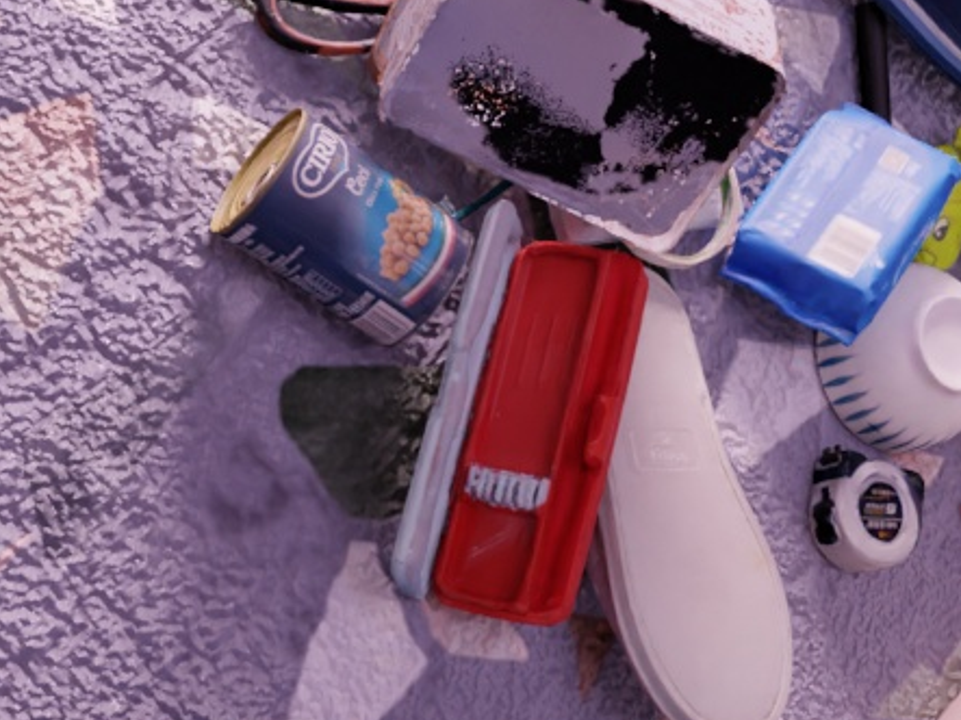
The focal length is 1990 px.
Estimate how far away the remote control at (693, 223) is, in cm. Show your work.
Opposite edges: (554, 231), (721, 211)
Physical span across the line of sight ≈ 9.6 cm
Apparent span = sqrt((721 - 554)^2 + (231 - 211)^2) = 168 px
Distance = focal length * physical span / apparent span = 1990 * 9.6 / 168 = 113.7 cm
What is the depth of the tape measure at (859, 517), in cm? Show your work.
Opposite edges: (856, 450), (856, 572)
Physical span across the line of sight ≈ 7.2 cm
Apparent span = 572 - 450 = 122 px
Distance = focal length * physical span / apparent span = 1990 * 7.2 / 122 = 117.4 cm
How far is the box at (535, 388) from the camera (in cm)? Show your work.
Opposite edges: (578, 244), (471, 613)
Physical span across the line of sight ≈ 19.4 cm
Apparent span = sqrt((578 - 471)^2 + (613 - 244)^2) = 384 px
Distance = focal length * physical span / apparent span = 1990 * 19.4 / 384 = 100.5 cm
